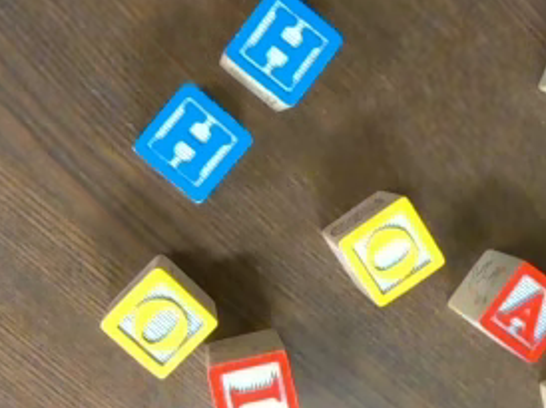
To end up at the block located at (162, 317), should the red-lettered cube located at (252, 375) be nudged left or right? Answer: left
Compared with 4.8 cm, is the block located at (162, 317) wider? Yes or no? Answer: No
